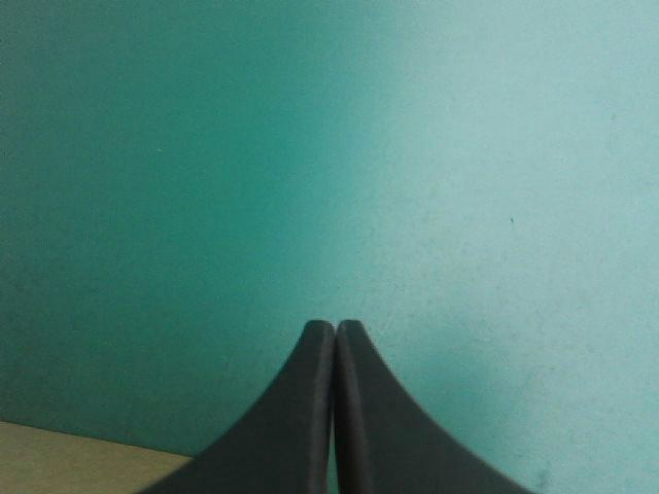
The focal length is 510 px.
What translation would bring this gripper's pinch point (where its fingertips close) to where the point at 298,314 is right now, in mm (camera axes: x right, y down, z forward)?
(-20, 26, 200)

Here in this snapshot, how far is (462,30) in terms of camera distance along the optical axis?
0.342 meters

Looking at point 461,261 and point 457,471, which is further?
point 461,261

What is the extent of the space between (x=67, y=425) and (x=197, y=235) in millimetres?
150

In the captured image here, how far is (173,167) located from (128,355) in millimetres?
133

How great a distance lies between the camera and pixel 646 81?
0.312 metres

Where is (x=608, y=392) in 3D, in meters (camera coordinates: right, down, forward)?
(0.151, 0.091, 0.277)

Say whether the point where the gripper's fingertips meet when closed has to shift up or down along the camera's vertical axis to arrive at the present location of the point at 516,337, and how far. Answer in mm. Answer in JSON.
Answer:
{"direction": "down", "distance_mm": 33}

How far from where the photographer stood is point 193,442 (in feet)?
1.045

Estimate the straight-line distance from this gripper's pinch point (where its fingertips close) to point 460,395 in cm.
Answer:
19.6

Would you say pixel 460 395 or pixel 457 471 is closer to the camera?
pixel 457 471

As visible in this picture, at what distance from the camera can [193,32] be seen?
0.388m

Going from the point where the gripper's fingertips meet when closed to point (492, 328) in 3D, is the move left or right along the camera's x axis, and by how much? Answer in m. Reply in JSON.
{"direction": "right", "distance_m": 0.094}

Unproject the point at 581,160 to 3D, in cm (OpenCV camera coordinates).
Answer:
(15.2, -3.8, 30.8)

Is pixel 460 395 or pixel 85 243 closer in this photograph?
pixel 460 395

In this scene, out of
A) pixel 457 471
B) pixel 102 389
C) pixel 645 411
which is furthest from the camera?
pixel 102 389

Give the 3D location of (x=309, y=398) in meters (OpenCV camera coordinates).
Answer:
(-0.003, 0.029, 0.084)

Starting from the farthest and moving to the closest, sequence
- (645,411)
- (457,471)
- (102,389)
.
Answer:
(102,389) → (645,411) → (457,471)

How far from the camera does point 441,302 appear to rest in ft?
1.002

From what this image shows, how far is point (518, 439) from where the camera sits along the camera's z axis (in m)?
0.281

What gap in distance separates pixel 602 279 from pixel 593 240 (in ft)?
0.075

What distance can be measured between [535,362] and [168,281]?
0.236m

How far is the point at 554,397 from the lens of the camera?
28.1cm

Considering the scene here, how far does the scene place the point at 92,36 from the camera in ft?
1.340

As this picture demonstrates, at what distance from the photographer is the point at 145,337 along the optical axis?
13.41 inches

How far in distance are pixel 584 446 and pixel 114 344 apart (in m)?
0.291

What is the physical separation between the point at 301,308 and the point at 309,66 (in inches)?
6.67
